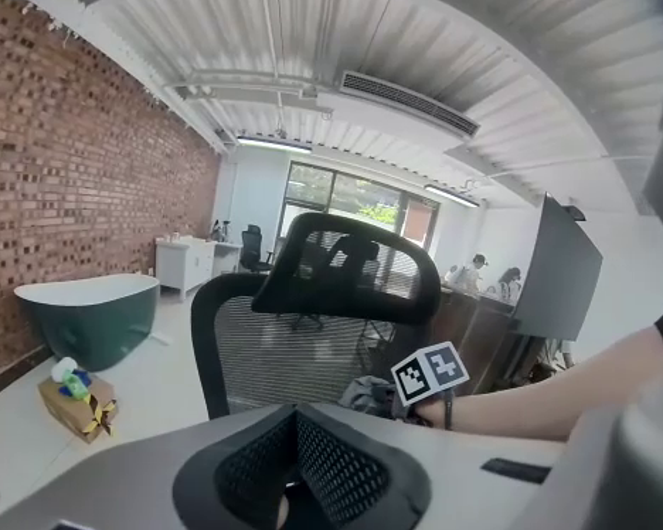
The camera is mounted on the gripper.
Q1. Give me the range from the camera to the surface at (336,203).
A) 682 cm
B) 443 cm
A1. B

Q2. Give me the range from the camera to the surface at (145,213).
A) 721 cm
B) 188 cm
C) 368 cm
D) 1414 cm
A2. B

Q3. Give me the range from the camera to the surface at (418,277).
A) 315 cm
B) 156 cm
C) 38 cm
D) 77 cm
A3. C

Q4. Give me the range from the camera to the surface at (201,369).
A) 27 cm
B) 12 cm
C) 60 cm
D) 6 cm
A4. A

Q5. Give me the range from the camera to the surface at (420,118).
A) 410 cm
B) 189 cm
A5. B

